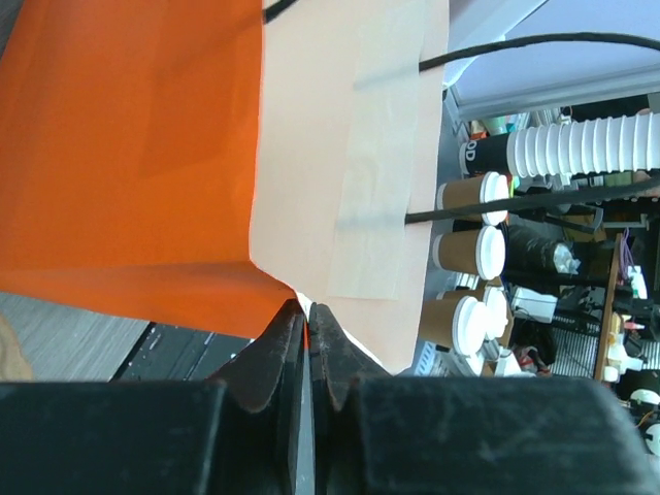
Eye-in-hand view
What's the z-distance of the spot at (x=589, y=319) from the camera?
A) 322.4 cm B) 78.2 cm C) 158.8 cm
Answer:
A) 322.4 cm
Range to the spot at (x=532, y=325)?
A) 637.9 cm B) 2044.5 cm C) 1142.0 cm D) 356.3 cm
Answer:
D) 356.3 cm
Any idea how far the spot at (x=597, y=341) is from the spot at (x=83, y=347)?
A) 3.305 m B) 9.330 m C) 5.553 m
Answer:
A) 3.305 m
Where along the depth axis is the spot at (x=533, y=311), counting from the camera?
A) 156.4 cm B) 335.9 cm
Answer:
B) 335.9 cm
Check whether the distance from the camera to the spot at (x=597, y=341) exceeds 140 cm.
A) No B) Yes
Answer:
B) Yes
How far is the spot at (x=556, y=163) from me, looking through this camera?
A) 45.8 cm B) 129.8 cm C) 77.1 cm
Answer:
C) 77.1 cm
